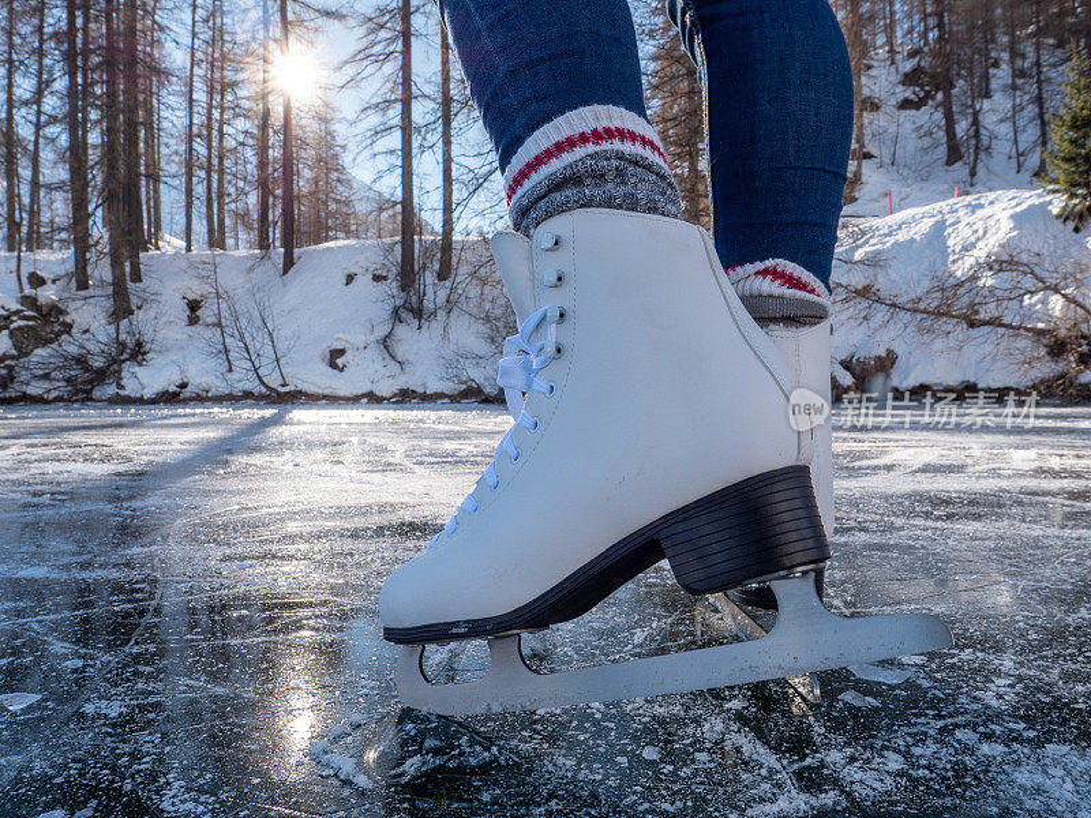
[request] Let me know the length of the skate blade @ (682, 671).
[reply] Around 25.7 cm
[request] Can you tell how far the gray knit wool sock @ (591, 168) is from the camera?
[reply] Around 49.0 cm
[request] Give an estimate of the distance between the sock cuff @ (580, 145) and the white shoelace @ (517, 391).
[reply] Around 14.3 cm
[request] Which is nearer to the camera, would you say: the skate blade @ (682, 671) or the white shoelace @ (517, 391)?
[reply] The skate blade
